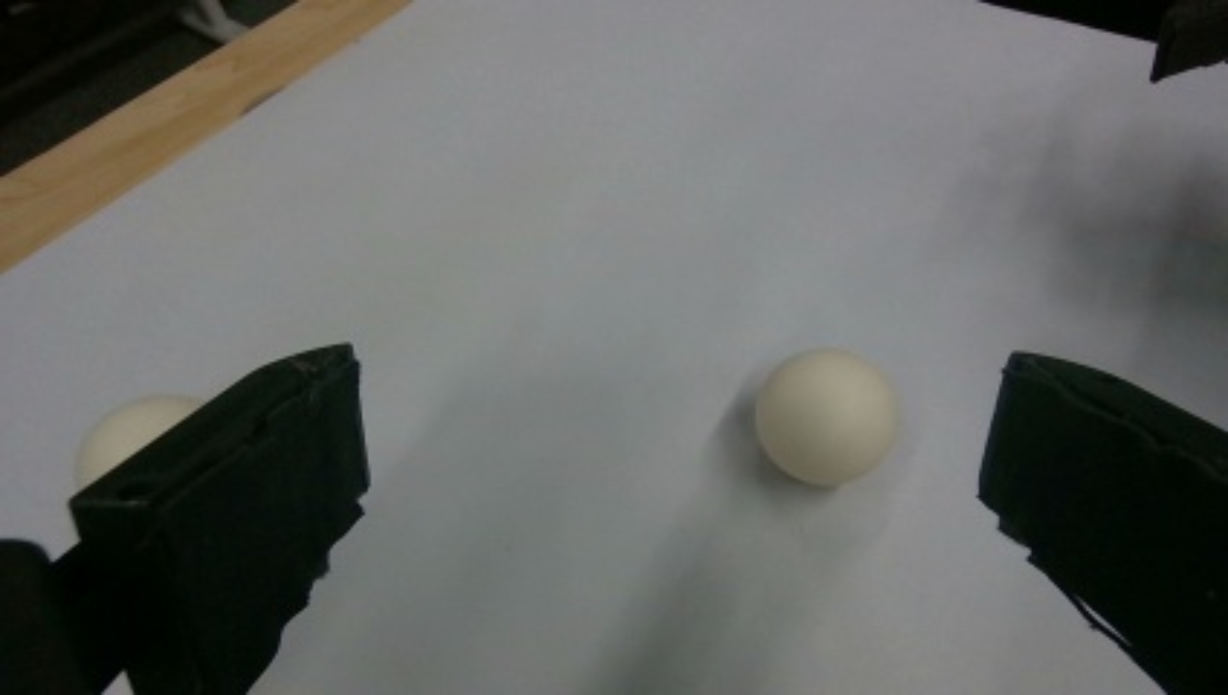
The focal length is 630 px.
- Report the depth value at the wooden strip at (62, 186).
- The depth is 31.0 cm.
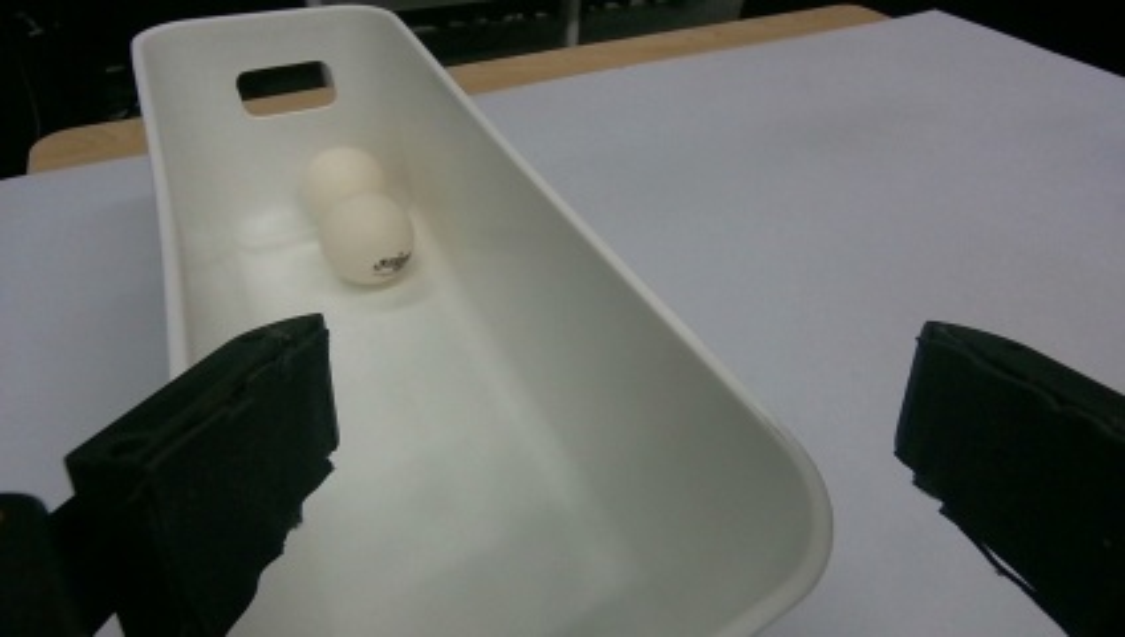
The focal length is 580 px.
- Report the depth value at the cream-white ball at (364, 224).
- The depth is 25.1 cm.
